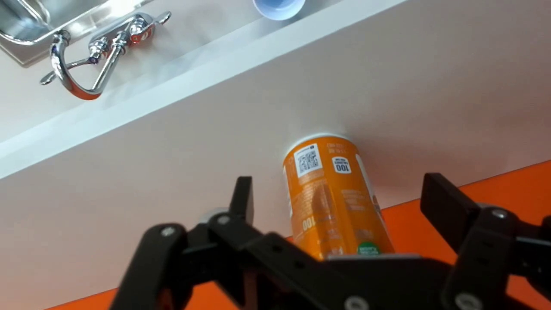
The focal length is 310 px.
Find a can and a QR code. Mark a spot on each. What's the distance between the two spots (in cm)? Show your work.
Can: pixel (337, 224), depth ≈ 17.5 cm
QR code: pixel (307, 156), depth ≈ 20.9 cm
Difference across the image ≈ 4.0 cm
Depth difference = 20.9 − 17.5 = 3.4 cm
Total distance = √(difference across the image² + depth difference²) = √(4.0² + 3.4²) = 5.2 cm
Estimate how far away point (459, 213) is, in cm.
12.8
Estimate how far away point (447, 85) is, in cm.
19.4
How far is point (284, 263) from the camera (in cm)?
8.4
